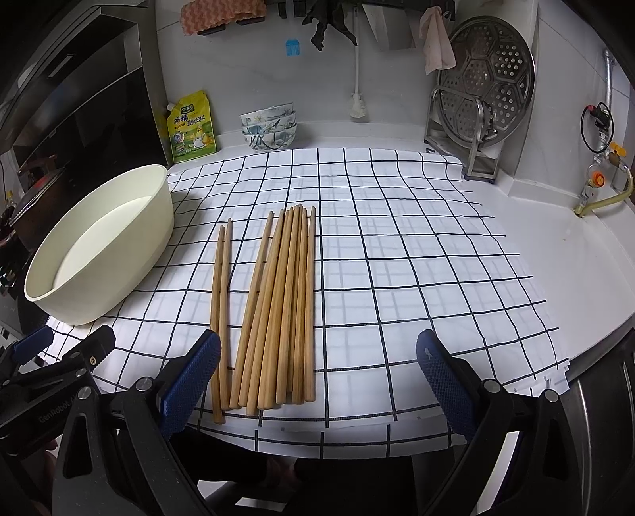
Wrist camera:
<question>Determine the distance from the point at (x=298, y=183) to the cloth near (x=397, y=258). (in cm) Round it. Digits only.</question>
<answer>21</answer>
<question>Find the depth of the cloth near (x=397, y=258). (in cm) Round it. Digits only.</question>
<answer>25</answer>
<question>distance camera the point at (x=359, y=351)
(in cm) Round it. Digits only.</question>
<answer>18</answer>
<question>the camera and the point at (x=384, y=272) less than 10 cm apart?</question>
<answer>no</answer>
